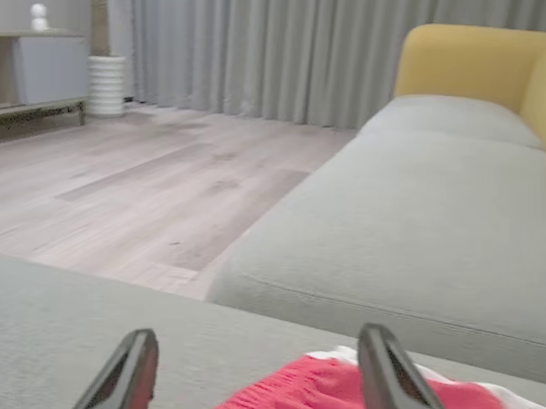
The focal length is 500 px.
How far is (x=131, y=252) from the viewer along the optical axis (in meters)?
1.376

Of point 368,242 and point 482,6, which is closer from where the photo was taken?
point 368,242

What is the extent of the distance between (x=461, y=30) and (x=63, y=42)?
1.994m

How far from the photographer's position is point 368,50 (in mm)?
3501

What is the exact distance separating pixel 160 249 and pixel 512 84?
1885 mm

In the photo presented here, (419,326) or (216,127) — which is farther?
(216,127)

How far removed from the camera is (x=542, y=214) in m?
0.758

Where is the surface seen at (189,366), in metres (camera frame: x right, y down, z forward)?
(-0.053, 0.102, 0.302)

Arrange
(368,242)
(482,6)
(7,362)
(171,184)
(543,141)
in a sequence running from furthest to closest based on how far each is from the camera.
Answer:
(482,6) → (171,184) → (543,141) → (368,242) → (7,362)

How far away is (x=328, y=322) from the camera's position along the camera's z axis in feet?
1.670

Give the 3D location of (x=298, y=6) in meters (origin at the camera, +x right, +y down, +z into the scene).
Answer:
(0.157, -1.258, 3.554)

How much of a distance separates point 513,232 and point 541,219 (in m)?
0.104

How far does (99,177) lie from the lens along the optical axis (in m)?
2.041

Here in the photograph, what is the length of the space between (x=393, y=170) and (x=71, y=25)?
2.930 metres

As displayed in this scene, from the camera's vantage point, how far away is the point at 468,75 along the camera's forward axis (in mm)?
2550

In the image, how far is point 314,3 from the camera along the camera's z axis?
11.562 ft

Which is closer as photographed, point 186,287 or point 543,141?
point 186,287

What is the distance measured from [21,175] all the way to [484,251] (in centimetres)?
187.2

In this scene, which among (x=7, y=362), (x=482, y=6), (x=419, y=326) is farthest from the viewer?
(x=482, y=6)

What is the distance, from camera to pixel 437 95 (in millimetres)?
2424

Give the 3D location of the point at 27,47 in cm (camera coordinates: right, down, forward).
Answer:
(-118.6, -75.1, 253.6)

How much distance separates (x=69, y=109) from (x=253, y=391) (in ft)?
11.042

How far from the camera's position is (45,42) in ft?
8.655
